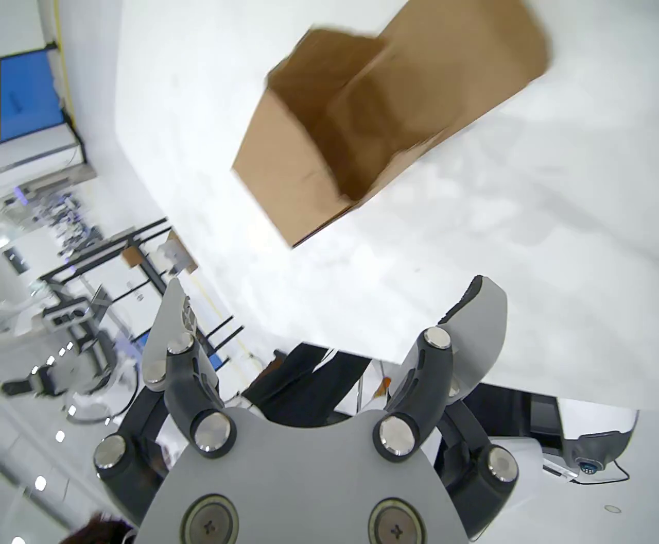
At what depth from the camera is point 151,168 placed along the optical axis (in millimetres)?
549

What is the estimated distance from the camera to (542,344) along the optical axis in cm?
18.3

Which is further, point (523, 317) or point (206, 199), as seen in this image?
point (206, 199)

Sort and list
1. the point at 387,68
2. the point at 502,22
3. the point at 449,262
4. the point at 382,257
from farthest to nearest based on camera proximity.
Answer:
the point at 382,257 > the point at 449,262 > the point at 387,68 > the point at 502,22

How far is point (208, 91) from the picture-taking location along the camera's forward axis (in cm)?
29.4

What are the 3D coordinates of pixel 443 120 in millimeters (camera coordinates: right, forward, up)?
(88, 155, 96)

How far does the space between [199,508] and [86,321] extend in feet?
1.65

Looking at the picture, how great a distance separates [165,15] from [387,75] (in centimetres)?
29.3

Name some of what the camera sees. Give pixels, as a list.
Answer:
- carton (287, 170)

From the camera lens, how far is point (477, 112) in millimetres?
140

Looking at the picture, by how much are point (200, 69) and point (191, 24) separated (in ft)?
0.14

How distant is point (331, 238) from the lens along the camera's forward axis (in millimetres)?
293

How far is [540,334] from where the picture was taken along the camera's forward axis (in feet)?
0.59

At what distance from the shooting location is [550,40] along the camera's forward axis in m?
0.10

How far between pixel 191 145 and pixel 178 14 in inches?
6.55

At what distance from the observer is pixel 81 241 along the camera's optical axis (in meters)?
3.61

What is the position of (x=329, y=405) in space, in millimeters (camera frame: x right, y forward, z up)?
(72, 915, -518)

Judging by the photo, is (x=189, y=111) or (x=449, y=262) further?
(x=189, y=111)
